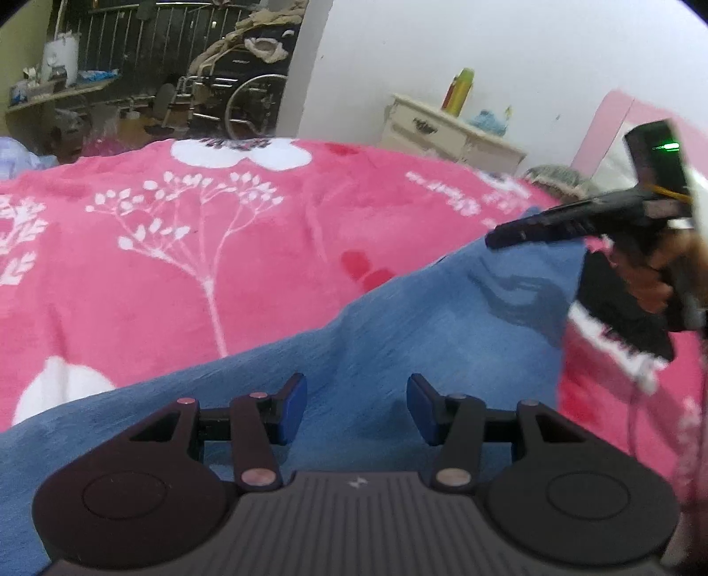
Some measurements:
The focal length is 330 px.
Input: Tell me which of the cream nightstand at 443,133 and the blue denim garment at 443,319 sits nearer to the lens.
A. the cream nightstand
B. the blue denim garment
Output: B.
Input: Report the depth difference of the wheelchair at 248,102 with respect to the black garment at 620,319.
A. 231 cm
B. 113 cm
Output: B.
Input: closest to cam between the pink flowered blanket at 221,222 and point 394,182?
A. the pink flowered blanket at 221,222
B. point 394,182
Output: A.
Input: If you stretched a string from point 227,141 straight to the cream nightstand at 443,133, how long would it be?
A. 66 cm
B. 105 cm
C. 41 cm
Output: B.
Input: Can you tell how much farther the camera is from point 190,205 than from point 290,422?
A. 27 cm
B. 8 cm
C. 12 cm
D. 18 cm
Output: D.
